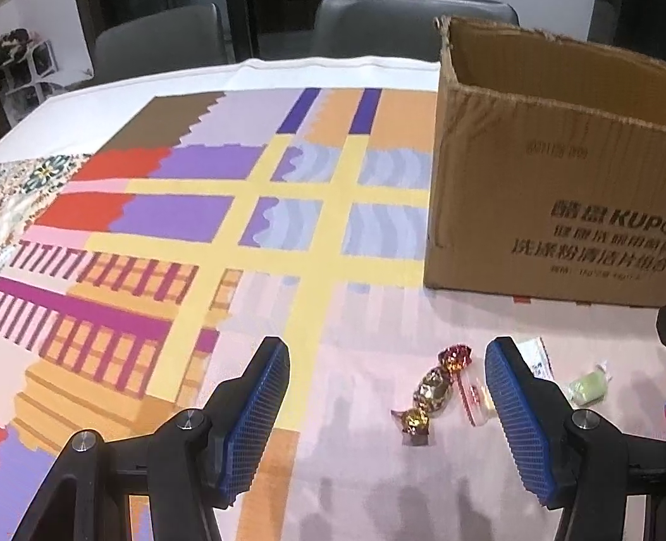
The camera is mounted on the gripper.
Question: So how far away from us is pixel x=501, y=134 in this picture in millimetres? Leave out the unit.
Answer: 162

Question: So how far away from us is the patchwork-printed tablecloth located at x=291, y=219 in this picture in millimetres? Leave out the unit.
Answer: 330

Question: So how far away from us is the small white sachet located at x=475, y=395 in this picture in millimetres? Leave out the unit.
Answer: 208

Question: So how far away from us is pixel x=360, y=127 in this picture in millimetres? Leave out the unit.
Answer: 427

